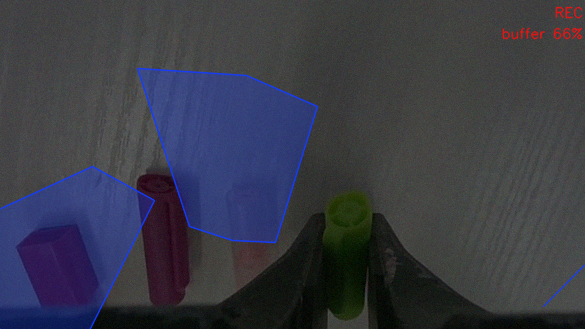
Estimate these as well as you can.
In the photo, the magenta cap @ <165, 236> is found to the left of the gripper.
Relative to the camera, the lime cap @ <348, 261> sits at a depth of 124 millimeters.
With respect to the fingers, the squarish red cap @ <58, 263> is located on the left.
